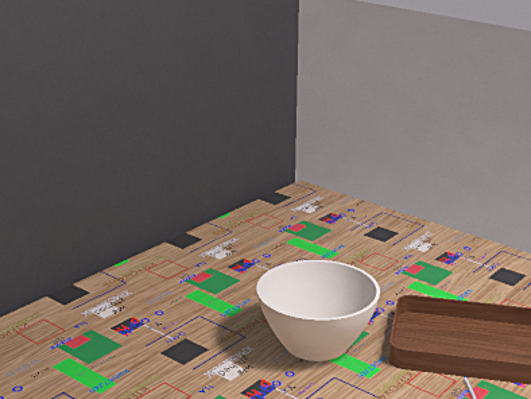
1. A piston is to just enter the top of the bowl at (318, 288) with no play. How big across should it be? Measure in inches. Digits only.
5.4
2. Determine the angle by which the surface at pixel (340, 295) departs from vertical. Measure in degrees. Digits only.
25
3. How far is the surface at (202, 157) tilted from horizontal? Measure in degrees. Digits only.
90
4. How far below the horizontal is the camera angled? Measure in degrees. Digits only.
23
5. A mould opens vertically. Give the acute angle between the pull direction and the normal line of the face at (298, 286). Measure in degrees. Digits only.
68
